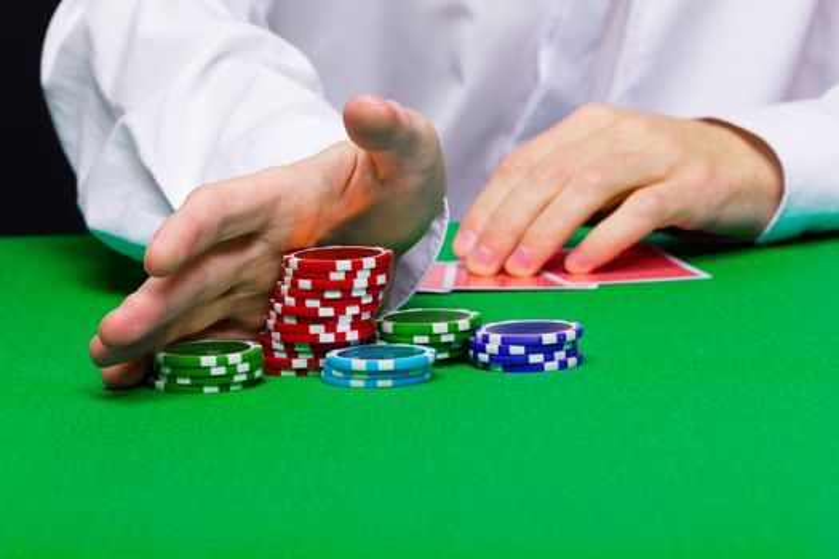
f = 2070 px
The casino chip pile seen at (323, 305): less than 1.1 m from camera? Yep
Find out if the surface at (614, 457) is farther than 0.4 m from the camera Yep
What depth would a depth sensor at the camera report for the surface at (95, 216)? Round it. ~0.92 m
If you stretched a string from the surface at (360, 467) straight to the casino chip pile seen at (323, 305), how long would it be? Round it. ~0.13 m
